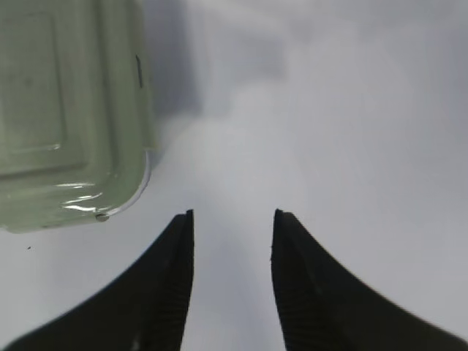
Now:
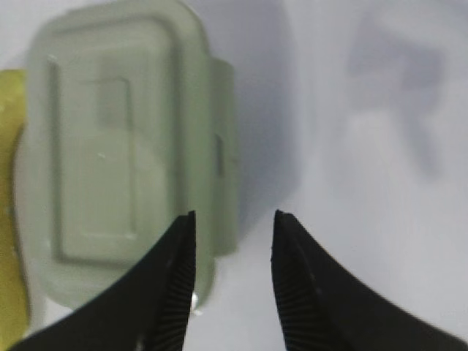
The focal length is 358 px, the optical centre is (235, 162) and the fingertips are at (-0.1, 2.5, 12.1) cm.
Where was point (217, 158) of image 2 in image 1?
[138, 73]
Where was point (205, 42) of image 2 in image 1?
out of view
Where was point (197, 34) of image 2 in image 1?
out of view
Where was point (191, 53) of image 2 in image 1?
out of view
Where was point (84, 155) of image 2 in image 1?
[12, 81]
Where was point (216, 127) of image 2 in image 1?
[136, 48]
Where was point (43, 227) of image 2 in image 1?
out of view
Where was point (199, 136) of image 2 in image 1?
[122, 54]
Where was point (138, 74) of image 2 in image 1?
[62, 7]
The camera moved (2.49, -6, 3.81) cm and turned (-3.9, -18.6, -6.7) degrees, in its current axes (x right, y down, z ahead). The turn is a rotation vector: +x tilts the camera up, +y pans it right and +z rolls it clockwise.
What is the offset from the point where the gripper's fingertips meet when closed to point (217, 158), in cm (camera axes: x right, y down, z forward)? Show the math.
Same point in image 1: (138, 73)
Lens distortion: small
With the camera's turn undone = (138, 73) rotated by (3.9, 18.6, 6.7) degrees = (268, 46)
Parallax in y = 46 − 158 = -112 px
Pixels from centre = 46 − 162 = -116 px
Depth = (focal length × move down − pixels from centre × move ahead) ÷ parallax = (358 × (-6) − (-116) × 3.81) ÷ (-112) = (-2148 − (-441.96)) ÷ (-112) = -1706.04 ÷ (-112) = 15.2 cm
Right of the camera = (x − centre x) × depth ÷ focal length = (217 − 235) × 15.2 ÷ 358 = -0.8 cm
Down from the camera = (y − centre y) × depth ÷ focal length = (158 − 162) × 15.2 ÷ 358 = -0.2 cm
From the fingertips = (right, down, depth) − fingertips = (-0.8, -0.2, 15.2) − (-0.1, 2.5, 12.1) = (-0.7, -2.7, 3.1) cm
Between the fingers? no
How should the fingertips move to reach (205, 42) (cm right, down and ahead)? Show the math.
Same point in image 1: out of view, so can't triangulate
Depth ≈ 15.5 cm
Right of the camera = (x − centre x) × depth ÷ focal length = (205 − 235) × 15.5 ÷ 358 = -1.3 cm
Down from the camera = (y − centre y) × depth ÷ focal length = (42 − 162) × 15.5 ÷ 358 = -5.2 cm
From the fingertips = (right, down, depth) − fingertips = (-1.3, -5.2, 15.5) − (-0.1, 2.5, 12.1) = (-1.2, -7.7, 3.4) cm
Between the fingers? no
